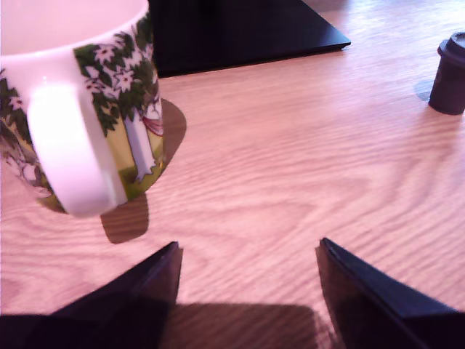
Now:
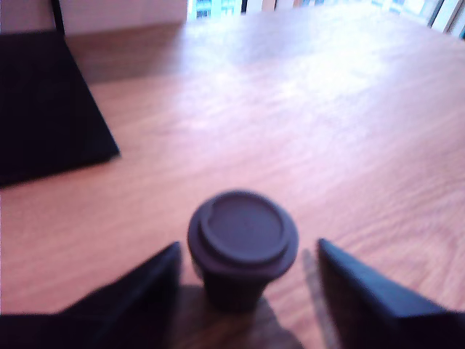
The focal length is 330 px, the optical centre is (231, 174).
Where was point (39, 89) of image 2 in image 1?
[284, 13]
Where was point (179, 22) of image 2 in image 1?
out of view
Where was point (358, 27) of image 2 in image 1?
out of view
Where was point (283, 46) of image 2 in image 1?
out of view
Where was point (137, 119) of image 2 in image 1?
[348, 32]
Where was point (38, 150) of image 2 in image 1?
[302, 41]
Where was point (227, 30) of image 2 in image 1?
out of view
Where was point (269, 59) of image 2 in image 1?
out of view
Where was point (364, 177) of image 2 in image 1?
out of view
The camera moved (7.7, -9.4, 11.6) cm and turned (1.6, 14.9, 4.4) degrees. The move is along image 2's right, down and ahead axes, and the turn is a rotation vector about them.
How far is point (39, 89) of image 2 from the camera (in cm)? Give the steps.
In image 1: (284, 13)
Lens distortion: small
Corrected for the turn = (284, 13) rotated by (-1.6, -14.9, -4.4) degrees = (186, 24)
Parallax in x = 186 − 39 = 147 px
Pixels from centre = 186 − 231 = -45 px
Depth = (focal length × move right − pixels from centre × move ahead) / parallax = (330 × 7.7 − (-45) × 11.6) / 147 = (2541 − (-522)) / 147 = 3063 / 147 = 20.8 cm
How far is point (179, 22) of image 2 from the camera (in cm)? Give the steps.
In image 1: out of view, so can't triangulate
Depth by eye ≈ 36.1 cm
